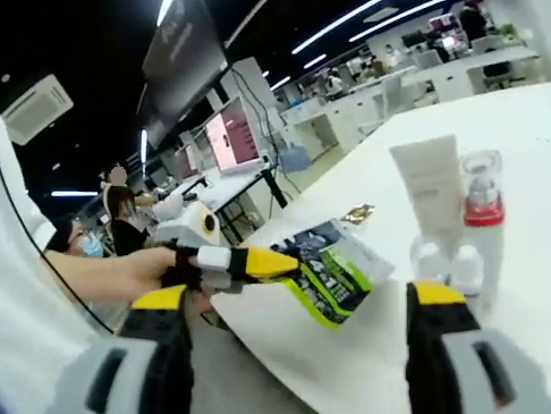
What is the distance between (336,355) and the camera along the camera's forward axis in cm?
23.4

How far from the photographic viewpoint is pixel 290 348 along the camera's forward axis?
277mm

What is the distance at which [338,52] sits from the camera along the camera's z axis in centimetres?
458.2

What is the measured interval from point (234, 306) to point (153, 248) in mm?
223

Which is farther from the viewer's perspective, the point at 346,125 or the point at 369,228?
the point at 346,125

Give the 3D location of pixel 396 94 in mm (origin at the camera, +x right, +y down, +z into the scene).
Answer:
(1032, -954, 1689)

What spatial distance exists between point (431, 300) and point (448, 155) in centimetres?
12.3

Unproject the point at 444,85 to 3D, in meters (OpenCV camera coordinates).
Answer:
(1.553, -1.090, 1.565)

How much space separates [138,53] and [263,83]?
2870mm

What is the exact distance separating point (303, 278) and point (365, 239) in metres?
0.224

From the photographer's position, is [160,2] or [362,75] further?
[362,75]

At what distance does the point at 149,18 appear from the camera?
1.747 meters

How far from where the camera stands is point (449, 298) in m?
0.078

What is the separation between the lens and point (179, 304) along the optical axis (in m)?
0.092

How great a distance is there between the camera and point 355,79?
4.494 metres

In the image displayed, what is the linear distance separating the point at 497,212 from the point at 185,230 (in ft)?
1.001

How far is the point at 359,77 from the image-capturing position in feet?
14.373

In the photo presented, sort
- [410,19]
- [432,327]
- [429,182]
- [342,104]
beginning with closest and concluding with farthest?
1. [432,327]
2. [429,182]
3. [342,104]
4. [410,19]

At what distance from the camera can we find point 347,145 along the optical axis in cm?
288.8

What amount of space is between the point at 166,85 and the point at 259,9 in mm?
3015

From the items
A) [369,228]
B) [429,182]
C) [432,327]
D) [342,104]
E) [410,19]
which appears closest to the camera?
[432,327]

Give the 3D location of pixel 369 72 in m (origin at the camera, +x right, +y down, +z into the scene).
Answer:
(1.970, -2.868, 4.205)

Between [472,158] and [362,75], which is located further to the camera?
[362,75]
